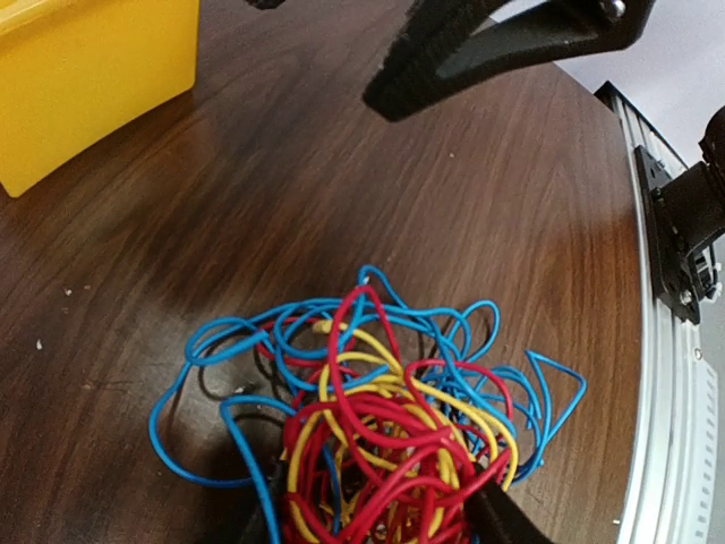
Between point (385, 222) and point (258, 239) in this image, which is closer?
point (258, 239)

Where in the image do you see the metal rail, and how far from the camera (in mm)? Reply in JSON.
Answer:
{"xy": [680, 375], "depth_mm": 210}

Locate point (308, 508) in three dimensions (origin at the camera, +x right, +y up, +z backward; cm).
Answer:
(-1.4, -4.9, -7.3)

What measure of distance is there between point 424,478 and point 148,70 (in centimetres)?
17.3

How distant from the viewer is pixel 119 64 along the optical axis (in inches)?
4.23

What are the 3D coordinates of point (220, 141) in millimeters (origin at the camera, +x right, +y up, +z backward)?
(-67, 63, -152)

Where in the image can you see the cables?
(385, 421)

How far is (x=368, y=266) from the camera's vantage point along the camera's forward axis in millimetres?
154

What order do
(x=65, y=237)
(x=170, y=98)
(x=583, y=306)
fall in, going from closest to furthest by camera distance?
(x=65, y=237) < (x=170, y=98) < (x=583, y=306)

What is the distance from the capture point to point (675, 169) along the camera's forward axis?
0.381 m

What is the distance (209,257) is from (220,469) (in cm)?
7.4

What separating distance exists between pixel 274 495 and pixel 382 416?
30 mm

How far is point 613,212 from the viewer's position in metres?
0.249

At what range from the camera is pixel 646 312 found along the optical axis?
8.59 inches

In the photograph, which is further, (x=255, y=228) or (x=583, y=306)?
(x=583, y=306)

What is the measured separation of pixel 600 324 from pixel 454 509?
0.571 feet

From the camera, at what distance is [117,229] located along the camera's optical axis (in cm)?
12.2

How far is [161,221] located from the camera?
129 mm

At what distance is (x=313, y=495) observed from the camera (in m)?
0.087
